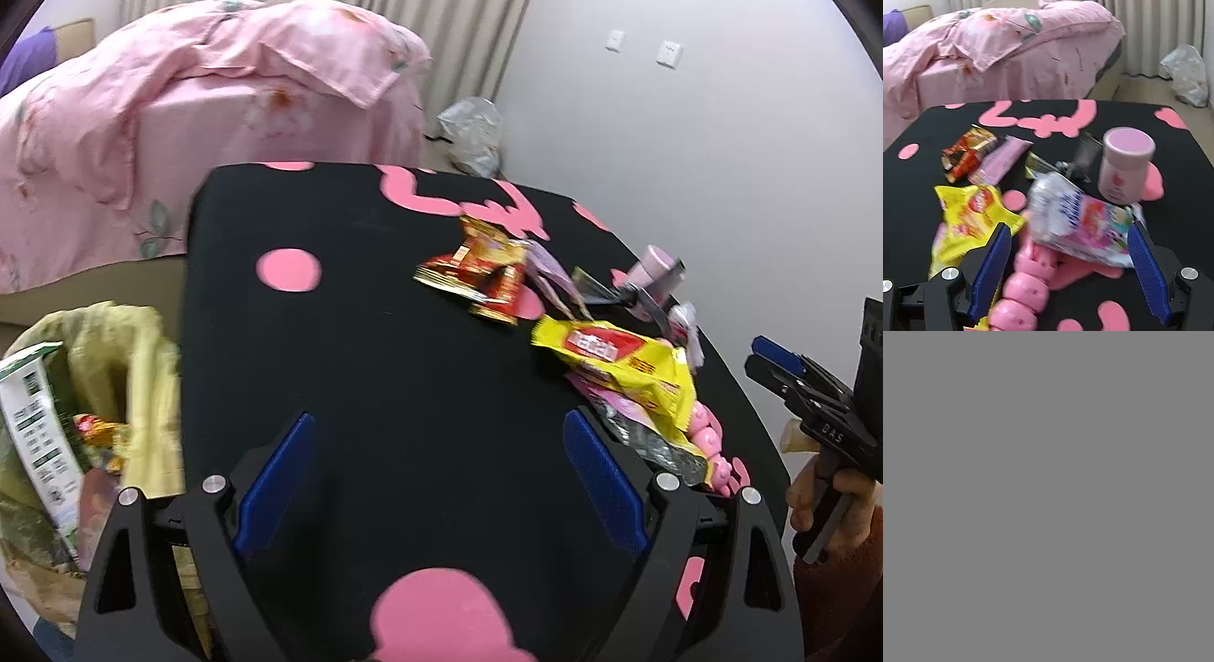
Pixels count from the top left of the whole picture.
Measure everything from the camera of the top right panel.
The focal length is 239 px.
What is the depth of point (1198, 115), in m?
1.410
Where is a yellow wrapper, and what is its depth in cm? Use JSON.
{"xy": [972, 213], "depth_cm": 20.7}
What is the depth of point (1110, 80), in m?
1.433
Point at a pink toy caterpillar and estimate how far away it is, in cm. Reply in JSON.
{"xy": [1022, 294], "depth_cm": 14.8}
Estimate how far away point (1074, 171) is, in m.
0.231
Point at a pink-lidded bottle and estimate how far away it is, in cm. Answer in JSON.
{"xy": [1123, 166], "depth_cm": 22.1}
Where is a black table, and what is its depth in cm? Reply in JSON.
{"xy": [1202, 178], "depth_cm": 27.7}
